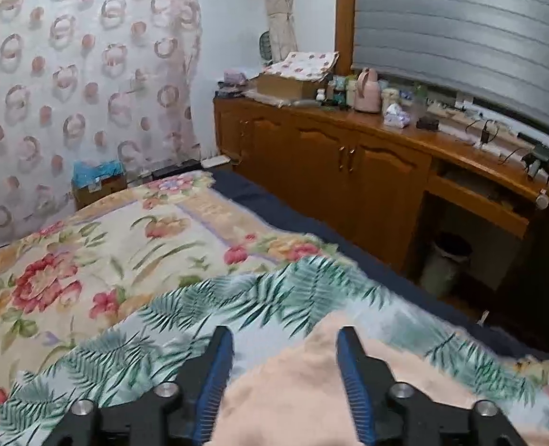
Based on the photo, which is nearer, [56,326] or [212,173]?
[56,326]

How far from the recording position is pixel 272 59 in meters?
1.62

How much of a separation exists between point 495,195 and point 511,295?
443 millimetres

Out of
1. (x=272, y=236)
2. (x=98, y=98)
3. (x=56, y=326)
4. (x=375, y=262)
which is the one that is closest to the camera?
(x=56, y=326)

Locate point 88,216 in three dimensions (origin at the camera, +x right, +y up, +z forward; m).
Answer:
(-0.685, 0.046, 0.933)

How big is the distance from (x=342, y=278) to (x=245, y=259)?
0.47 metres

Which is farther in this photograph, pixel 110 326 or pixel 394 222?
pixel 394 222

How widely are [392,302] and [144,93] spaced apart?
67.00 inches

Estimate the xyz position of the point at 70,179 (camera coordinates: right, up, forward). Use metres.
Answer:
(-1.155, 0.288, 1.368)

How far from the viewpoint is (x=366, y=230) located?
4.184 ft

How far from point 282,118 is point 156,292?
3.602ft

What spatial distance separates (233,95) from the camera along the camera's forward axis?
1686 mm

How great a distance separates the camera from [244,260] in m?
0.75

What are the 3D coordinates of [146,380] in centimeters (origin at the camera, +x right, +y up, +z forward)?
(-10.5, -12.1, 19.4)

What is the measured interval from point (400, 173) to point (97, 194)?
1409 mm

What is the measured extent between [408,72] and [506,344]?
131.6cm

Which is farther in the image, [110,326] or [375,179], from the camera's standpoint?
[375,179]

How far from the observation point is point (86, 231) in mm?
855

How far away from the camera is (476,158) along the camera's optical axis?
886 millimetres

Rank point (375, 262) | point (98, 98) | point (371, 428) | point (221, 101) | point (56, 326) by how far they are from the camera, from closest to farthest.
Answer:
point (371, 428)
point (56, 326)
point (375, 262)
point (98, 98)
point (221, 101)

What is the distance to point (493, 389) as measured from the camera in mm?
175

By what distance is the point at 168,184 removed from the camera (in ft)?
3.77

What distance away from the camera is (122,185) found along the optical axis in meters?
1.37
